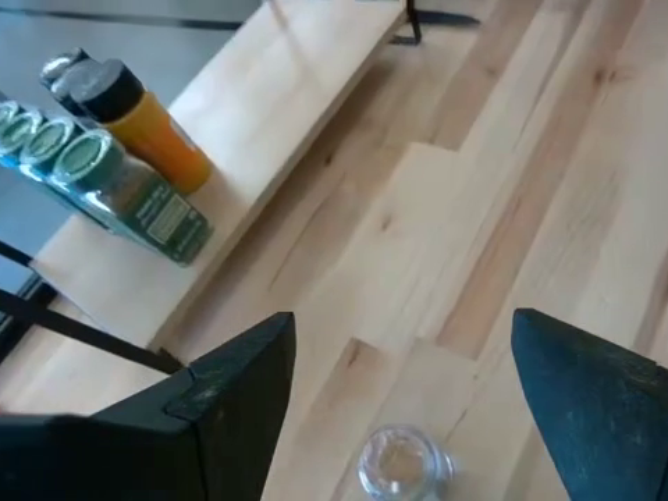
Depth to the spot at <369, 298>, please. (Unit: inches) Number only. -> 13.2
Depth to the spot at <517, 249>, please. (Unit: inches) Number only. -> 12.3
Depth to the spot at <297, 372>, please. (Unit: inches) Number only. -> 12.9
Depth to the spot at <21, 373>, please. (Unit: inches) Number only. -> 17.1
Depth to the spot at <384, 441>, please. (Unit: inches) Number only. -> 8.8
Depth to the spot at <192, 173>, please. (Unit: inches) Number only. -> 15.5
